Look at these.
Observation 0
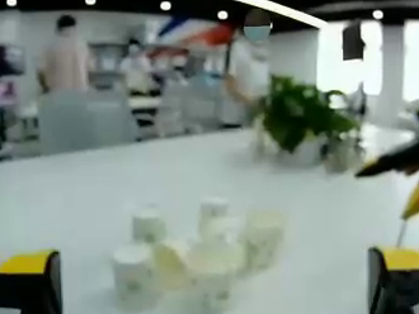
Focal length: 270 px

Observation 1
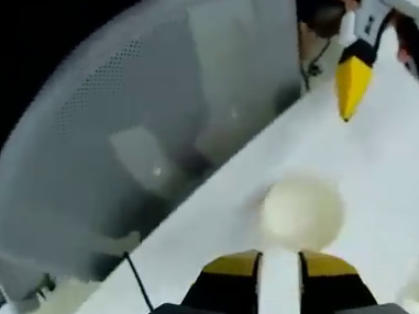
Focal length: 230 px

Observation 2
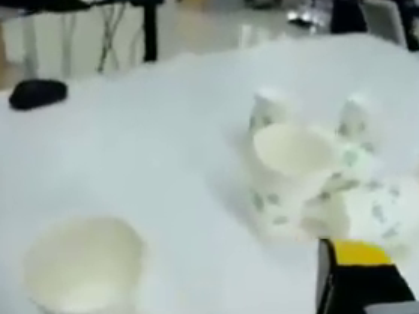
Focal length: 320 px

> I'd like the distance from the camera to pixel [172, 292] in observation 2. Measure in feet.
Pixel [172, 292] in observation 2 sits about 0.7 feet away.
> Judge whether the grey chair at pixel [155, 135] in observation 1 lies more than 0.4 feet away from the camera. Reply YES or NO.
YES.
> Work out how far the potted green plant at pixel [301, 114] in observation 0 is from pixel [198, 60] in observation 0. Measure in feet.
I'd say 14.6 feet.
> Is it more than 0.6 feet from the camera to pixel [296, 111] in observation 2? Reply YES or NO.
YES.
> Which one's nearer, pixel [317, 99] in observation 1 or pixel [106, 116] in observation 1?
I'd say pixel [106, 116] in observation 1.
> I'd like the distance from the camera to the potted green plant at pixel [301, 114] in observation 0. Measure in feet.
It's about 2.6 feet away.
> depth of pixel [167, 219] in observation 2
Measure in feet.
Estimated at 1.0 feet.
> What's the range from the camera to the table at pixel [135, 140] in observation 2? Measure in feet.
It's 1.3 feet away.
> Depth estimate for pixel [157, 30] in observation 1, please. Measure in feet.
About 0.6 feet from the camera.
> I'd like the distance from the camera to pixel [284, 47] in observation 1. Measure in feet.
It's roughly 0.8 feet from the lens.
